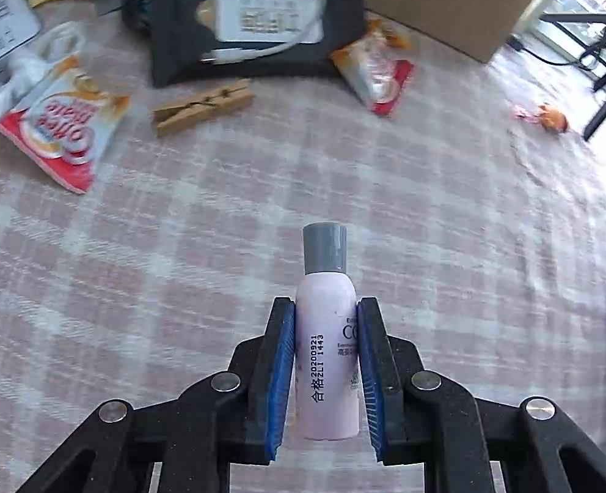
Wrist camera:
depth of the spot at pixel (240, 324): 17.1 cm
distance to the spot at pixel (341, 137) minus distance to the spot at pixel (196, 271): 4.7 cm
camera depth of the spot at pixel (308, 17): 21.1 cm
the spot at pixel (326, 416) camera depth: 10.6 cm
